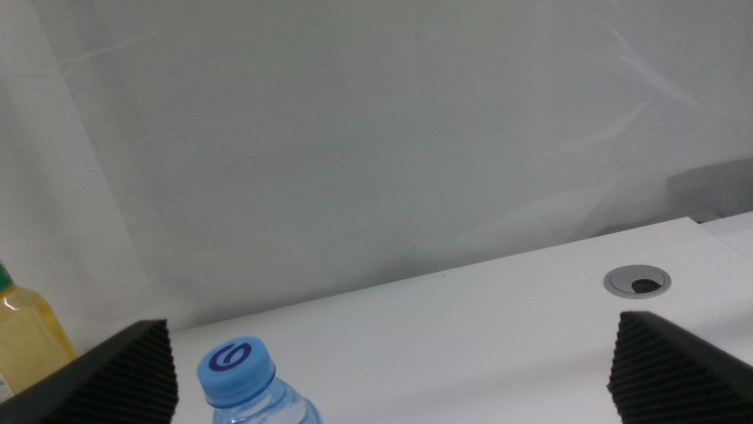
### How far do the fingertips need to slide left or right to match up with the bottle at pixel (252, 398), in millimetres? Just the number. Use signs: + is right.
-58

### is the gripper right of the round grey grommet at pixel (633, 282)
no

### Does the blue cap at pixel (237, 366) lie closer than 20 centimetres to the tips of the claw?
yes

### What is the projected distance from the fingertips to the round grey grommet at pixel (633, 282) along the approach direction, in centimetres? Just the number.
33.5

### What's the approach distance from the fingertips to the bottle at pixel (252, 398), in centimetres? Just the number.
8.3

